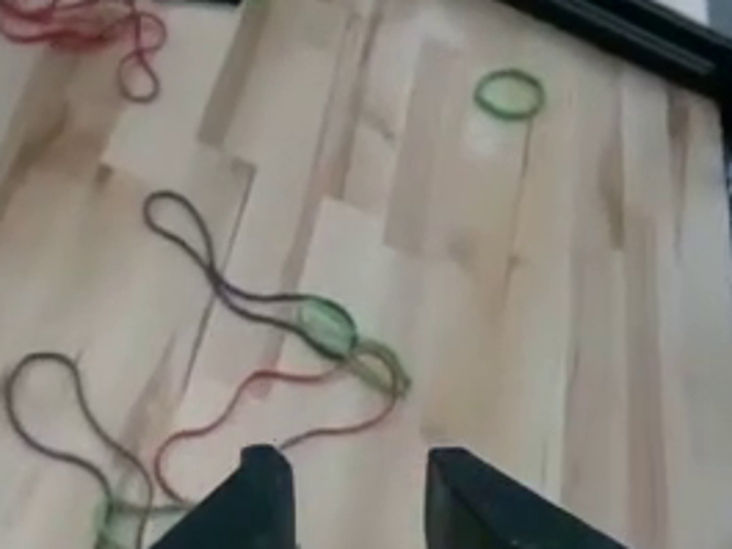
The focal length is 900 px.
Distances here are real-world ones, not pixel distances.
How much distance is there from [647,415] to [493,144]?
0.711 ft

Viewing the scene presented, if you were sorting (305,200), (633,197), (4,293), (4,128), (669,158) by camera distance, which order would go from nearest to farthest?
(4,293)
(4,128)
(305,200)
(633,197)
(669,158)

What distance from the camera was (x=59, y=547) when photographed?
0.381 metres

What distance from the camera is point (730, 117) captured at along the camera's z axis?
80.2 centimetres

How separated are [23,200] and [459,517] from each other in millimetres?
435

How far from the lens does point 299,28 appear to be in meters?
0.641

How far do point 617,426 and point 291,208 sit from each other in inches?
9.42

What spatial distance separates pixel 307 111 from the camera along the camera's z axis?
0.599 m

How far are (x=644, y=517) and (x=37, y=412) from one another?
0.347 m

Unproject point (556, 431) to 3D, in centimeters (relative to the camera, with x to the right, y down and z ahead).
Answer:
(11.1, 9.3, 53.5)

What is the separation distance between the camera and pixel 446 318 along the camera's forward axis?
55.0 cm

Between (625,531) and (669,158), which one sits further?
(669,158)

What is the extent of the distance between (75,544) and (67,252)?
0.158 metres

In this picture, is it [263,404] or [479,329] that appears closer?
[263,404]

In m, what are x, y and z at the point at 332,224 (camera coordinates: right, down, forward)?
(-0.022, -0.030, 0.553)

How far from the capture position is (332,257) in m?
0.538

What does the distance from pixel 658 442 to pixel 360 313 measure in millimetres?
205

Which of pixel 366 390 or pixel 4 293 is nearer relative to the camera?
pixel 4 293

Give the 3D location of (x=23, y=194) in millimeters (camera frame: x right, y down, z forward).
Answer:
(-186, -44, 474)

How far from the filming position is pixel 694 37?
0.810 m

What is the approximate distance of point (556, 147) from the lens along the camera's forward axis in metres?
0.685

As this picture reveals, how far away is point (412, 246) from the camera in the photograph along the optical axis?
0.570m

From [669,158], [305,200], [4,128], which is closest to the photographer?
[4,128]
